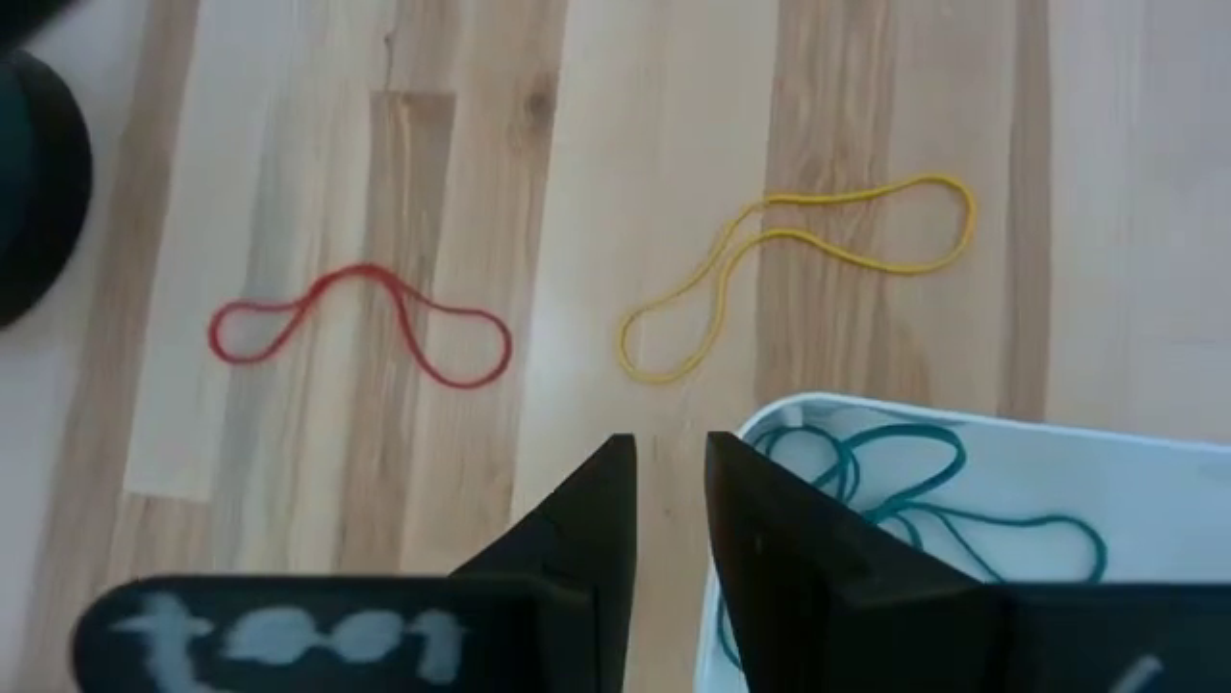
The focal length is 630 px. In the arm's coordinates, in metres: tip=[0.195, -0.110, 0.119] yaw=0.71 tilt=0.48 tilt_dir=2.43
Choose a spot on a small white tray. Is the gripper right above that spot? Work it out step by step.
Small white tray: at (1139, 484)
Going straight down, the gripper lands at: (675, 447)
Error right in the picture ~ 0.163 m
Error up in the picture ~ -0.015 m
Picture right, in the arm's axes = (cos(yaw), sin(yaw)) = (cos(0.71), sin(0.71)) = (0.758, 0.652)
Picture up, in the arm's axes = (-sin(yaw), cos(yaw)) = (-0.652, 0.758)
Move = error right * picture right + error up * picture up = 0.163 * (0.758, 0.652) + (-0.015) * (-0.652, 0.758) = (0.133, 0.095) m
New position = tip + move = (0.195, -0.110) + (0.133, 0.095) = (0.328, -0.015) m
Distance to move = sqrt(0.133**2 + 0.095**2) = 0.163 m
Lined up (within 0.02 m)? 0.163 >= 0.02, so no
